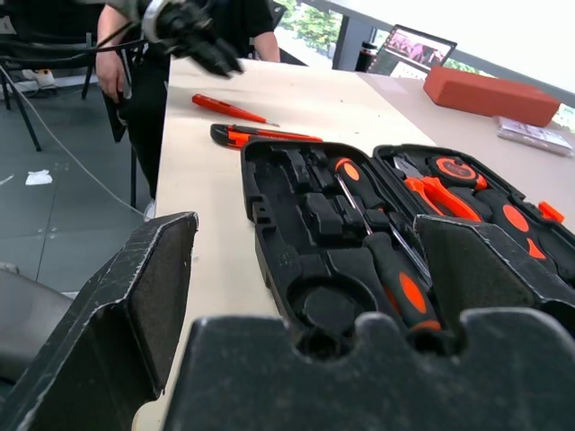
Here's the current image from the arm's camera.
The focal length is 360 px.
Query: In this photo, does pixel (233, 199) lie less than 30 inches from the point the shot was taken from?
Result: yes
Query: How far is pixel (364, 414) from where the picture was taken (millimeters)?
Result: roughly 40 millimeters
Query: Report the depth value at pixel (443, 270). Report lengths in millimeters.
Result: roughly 87 millimeters
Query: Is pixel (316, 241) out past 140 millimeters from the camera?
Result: yes
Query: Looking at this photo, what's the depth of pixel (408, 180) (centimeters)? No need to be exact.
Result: roughly 35 centimeters
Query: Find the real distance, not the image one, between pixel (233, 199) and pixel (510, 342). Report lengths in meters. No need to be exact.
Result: roughly 0.29 meters
